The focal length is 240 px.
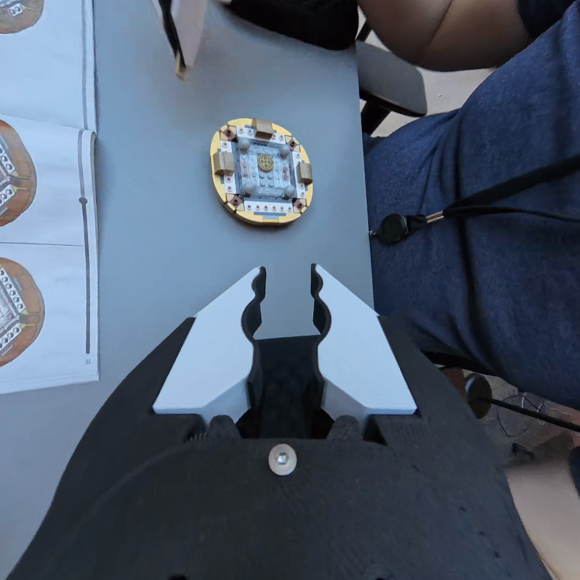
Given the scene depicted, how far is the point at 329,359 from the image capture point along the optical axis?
77 mm

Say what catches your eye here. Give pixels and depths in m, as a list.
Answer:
- black badge reel (394, 228): 0.270 m
- round gold lego build (262, 171): 0.230 m
- open instruction booklet (47, 219): 0.173 m

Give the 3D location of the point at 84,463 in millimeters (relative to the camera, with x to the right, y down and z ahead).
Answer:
(-45, 38, 53)

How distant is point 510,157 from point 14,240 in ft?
1.275

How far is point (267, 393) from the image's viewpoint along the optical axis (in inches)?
8.40

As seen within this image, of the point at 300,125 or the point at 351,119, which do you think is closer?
the point at 300,125

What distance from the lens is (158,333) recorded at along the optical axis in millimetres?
200

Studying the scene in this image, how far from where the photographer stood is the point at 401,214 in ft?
0.894

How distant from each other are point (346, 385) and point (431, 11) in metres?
0.430

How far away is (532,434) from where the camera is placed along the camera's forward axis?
156.2cm

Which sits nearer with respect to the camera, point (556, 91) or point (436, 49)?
point (556, 91)

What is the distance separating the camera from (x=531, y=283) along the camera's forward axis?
20.7 centimetres

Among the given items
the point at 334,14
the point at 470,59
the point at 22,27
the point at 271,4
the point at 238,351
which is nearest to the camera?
the point at 238,351

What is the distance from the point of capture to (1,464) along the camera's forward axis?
0.523 ft

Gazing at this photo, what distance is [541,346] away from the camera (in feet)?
0.685

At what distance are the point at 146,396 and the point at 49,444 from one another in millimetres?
182

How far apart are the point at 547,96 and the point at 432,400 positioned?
0.280m

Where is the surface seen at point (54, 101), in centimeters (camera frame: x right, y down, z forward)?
(-17.8, -14.2, 18.4)
